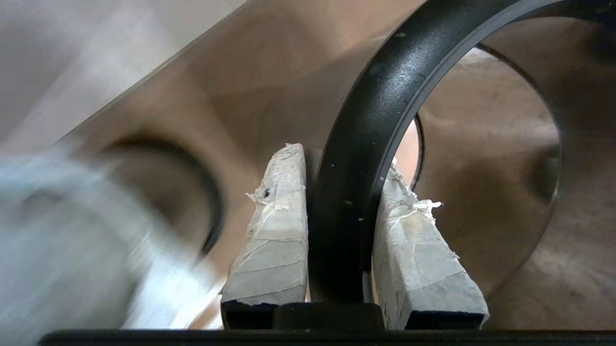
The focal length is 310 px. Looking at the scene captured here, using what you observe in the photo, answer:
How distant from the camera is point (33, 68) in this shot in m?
0.459

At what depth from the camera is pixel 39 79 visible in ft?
1.514

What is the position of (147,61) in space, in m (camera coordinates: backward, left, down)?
(-0.494, 0.261, -0.182)

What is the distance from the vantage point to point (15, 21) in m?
0.451

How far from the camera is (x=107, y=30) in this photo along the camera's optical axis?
1.561 feet

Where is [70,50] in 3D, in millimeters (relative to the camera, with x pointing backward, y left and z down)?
(-467, 363, -189)

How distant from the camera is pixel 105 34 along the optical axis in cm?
47.5

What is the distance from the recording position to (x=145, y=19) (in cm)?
48.9

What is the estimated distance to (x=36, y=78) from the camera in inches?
18.13

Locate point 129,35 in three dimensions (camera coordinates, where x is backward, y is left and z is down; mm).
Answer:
(-485, 284, -219)

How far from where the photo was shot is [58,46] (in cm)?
46.3

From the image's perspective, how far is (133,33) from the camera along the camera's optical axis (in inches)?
19.13
